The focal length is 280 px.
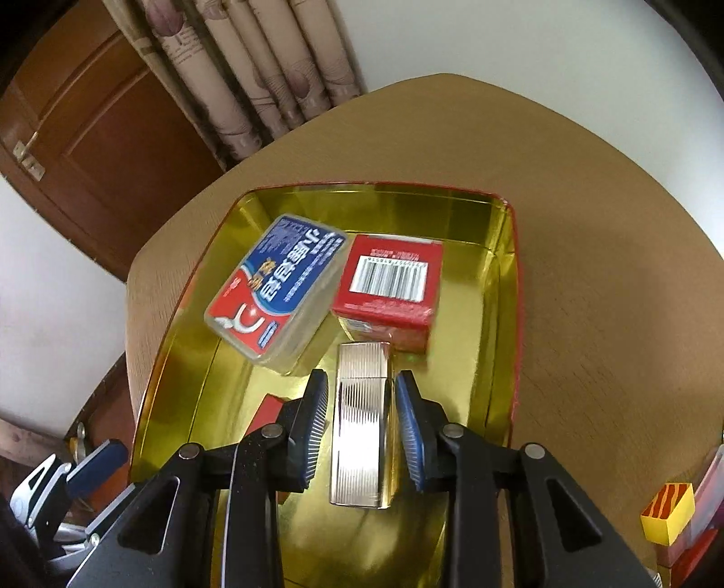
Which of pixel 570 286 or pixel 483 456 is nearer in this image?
pixel 483 456

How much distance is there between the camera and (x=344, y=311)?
118 millimetres

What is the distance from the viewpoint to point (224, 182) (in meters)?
0.284

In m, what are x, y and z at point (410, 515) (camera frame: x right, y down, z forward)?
(0.023, 0.101, 0.106)

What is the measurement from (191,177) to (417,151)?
0.659 meters

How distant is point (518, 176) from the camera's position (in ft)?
0.554

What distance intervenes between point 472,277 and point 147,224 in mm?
864

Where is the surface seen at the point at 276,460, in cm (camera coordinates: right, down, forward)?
(-2.3, 4.2, 6.5)

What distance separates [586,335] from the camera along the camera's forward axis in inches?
4.52

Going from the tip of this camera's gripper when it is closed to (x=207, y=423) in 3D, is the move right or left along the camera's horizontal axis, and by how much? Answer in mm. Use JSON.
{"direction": "left", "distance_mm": 98}

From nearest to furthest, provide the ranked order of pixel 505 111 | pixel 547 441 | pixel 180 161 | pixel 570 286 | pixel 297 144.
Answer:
pixel 547 441 < pixel 570 286 < pixel 505 111 < pixel 297 144 < pixel 180 161

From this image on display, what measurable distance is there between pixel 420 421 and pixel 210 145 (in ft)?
2.391

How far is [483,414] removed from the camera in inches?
4.66

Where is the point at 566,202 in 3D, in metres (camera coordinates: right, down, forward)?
(0.146, -0.074, 0.151)

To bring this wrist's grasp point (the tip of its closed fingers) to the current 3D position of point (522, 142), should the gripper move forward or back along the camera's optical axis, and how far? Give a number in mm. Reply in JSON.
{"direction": "forward", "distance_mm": 56}

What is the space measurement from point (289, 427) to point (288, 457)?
1.2 centimetres

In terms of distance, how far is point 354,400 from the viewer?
0.110 m

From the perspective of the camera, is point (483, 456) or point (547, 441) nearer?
point (483, 456)

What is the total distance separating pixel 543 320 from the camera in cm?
12.5

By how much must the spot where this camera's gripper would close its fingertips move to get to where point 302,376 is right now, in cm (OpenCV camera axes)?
(-3.5, 0.3, 2.0)

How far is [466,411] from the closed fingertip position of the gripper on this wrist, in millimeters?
53

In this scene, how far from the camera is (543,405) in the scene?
0.356ft

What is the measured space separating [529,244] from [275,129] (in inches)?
25.47

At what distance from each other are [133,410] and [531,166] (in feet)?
1.264

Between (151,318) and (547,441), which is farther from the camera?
(151,318)

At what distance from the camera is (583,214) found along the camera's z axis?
0.473 feet

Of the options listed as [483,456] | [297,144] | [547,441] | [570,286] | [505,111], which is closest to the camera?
[483,456]
